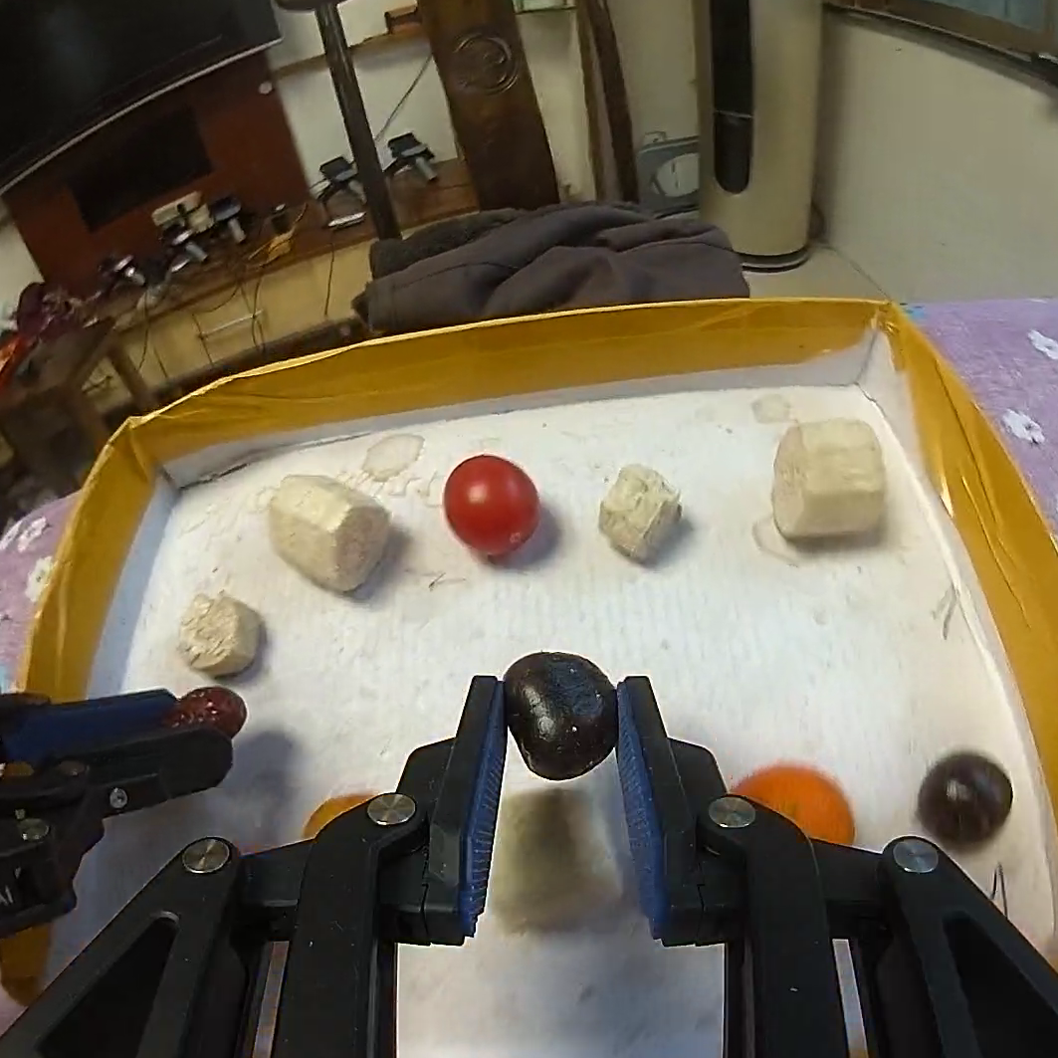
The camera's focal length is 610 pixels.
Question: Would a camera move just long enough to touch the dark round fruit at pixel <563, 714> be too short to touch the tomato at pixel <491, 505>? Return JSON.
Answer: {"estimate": "yes"}

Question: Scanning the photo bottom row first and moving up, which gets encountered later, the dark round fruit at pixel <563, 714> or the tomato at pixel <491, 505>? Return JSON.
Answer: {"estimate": "the tomato"}

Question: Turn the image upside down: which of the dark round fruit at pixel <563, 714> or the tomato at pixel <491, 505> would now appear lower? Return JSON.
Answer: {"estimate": "the tomato"}

